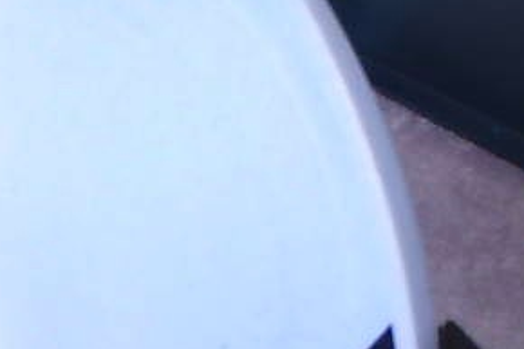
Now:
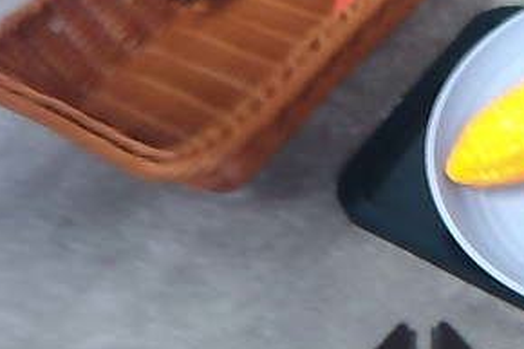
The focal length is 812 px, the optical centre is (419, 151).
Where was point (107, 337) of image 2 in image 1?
hidden
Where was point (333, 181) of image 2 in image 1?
hidden
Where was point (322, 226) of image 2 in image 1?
hidden
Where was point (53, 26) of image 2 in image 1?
out of view
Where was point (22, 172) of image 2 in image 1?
out of view
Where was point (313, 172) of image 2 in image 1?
out of view
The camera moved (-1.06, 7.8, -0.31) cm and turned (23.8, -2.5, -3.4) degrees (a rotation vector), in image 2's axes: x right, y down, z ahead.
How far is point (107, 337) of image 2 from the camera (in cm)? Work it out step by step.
Same point in image 1: hidden, so can't triangulate
Depth by eye: about 38.1 cm
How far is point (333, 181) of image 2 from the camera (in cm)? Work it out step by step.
Same point in image 1: hidden, so can't triangulate
Depth by eye: about 41.4 cm
